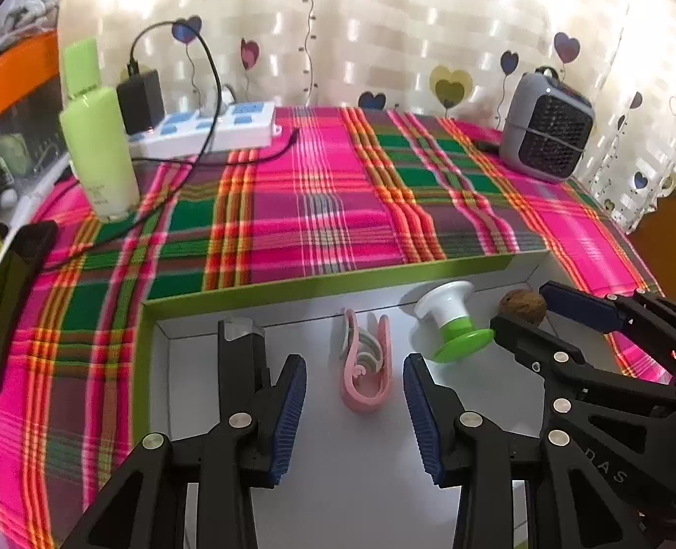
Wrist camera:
closer one? the white power strip at column 203, row 127 / the surface at column 324, row 498
(1) the surface at column 324, row 498
(2) the white power strip at column 203, row 127

(1) the surface at column 324, row 498

i need the depth for the brown walnut at column 523, row 304
(1) 0.14 metres
(2) 0.04 metres
(3) 0.06 metres
(4) 0.10 metres

(1) 0.14 metres

What depth would a depth sensor at the camera report for the grey fan heater at column 547, row 132?
(1) 0.10 metres
(2) 0.25 metres
(3) 0.16 metres

(2) 0.25 metres

From the grey fan heater at column 547, row 132, how far is the brown walnut at column 523, row 304?
(1) 0.15 metres
(2) 0.25 metres

(2) 0.25 metres

Depth to the surface at column 373, row 433, please.
(1) 0.12 metres
(2) 0.07 metres

(1) 0.12 metres

Estimate how far from the lens the surface at column 294, row 286 is.
(1) 0.53 metres
(2) 0.13 metres
(3) 0.27 metres
(4) 0.07 metres

(2) 0.13 metres

Would the black charger at column 140, row 101 be farther from the viewpoint than the pink clip at column 360, row 371?
(1) No
(2) Yes

(2) Yes

